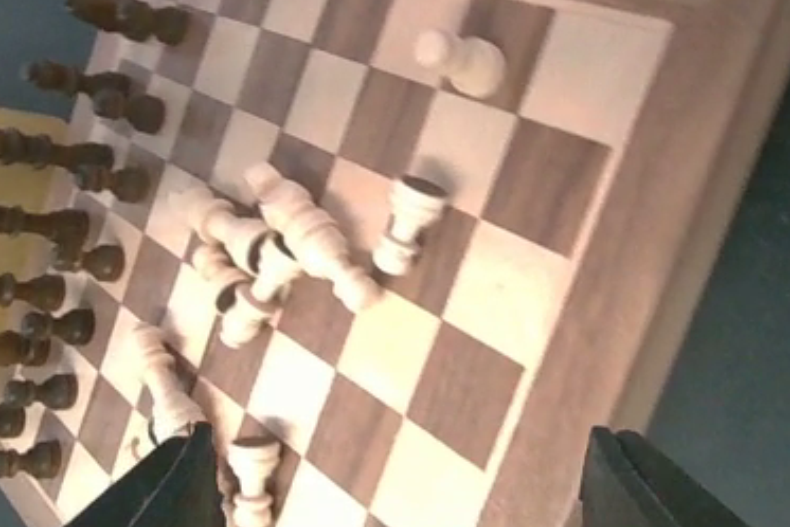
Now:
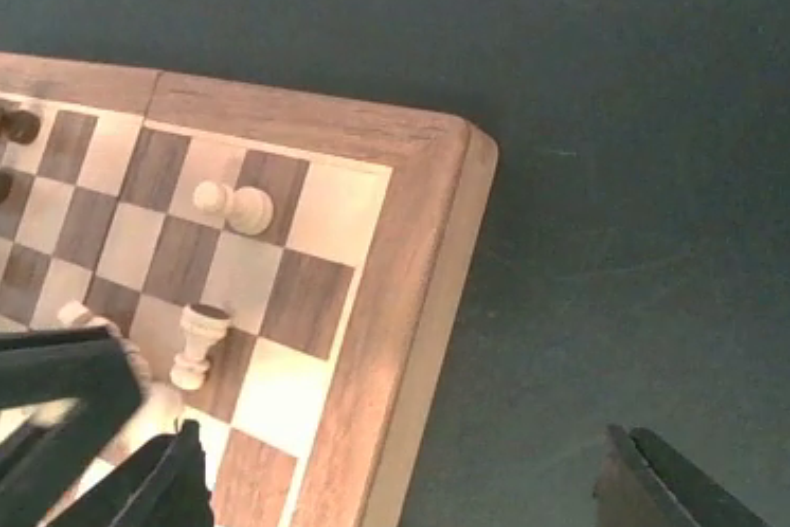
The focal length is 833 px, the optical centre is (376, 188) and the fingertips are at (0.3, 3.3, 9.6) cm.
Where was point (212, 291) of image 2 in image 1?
[423, 161]
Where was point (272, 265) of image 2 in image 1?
[501, 135]
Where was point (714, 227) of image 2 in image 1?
out of view
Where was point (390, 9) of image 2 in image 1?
out of view
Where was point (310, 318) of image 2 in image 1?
[548, 203]
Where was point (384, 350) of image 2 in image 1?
[647, 251]
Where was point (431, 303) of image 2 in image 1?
[713, 198]
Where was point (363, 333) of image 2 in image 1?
[619, 228]
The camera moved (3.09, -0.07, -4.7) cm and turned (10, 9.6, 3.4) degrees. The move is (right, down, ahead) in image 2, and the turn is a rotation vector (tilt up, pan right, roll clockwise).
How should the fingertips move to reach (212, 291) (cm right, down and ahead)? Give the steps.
Same point in image 1: (423, 161)
Lens distortion: small
With the camera's turn undone = (423, 161) rotated by (-10, -9.6, -3.4) degrees = (285, 309)
Parallax in x = 285 − 212 = 73 px
Pixels from centre = 285 − 376 = -91 px
Depth = (focal length × move right − pixels from centre × move ahead) ÷ parallax = (833 × 3.09 − (-91) × (-4.7)) ÷ 73 = (2573.97 − 427.7) ÷ 73 = 2146.27 ÷ 73 = 29.4 cm
Right of the camera = (x − centre x) × depth ÷ focal length = (212 − 376) × 29.4 ÷ 833 = -5.8 cm
Down from the camera = (y − centre y) × depth ÷ focal length = (291 − 188) × 29.4 ÷ 833 = 3.6 cm
Offset = (right, down, depth) − fingertips = (-5.8, 3.6, 29.4) − (0.3, 3.3, 9.6) = (-6.1, 0.3, 19.8) cm
If I closed now, would that point be between the fingertips? no
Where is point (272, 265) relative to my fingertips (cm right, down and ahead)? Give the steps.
Same point in image 1: (501, 135)
Lens distortion: small
With the camera's turn undone = (501, 135) rotated by (-10, -9.6, -3.4) degrees = (361, 278)
Parallax in x = 361 − 272 = 89 px
Pixels from centre = 361 − 376 = -15 px
Depth = (focal length × move right − pixels from centre × move ahead) ÷ parallax = (833 × 3.09 − (-15) × (-4.7)) ÷ 89 = (2573.97 − 70.5) ÷ 89 = 2503.47 ÷ 89 = 28.1 cm
Right of the camera = (x − centre x) × depth ÷ focal length = (272 − 376) × 28.1 ÷ 833 = -3.5 cm
Down from the camera = (y − centre y) × depth ÷ focal length = (265 − 188) × 28.1 ÷ 833 = 2.6 cm
Offset = (right, down, depth) − fingertips = (-3.5, 2.6, 28.1) − (0.3, 3.3, 9.6) = (-3.8, -0.7, 18.5) cm
If I closed now, would that point be between the fingertips? no
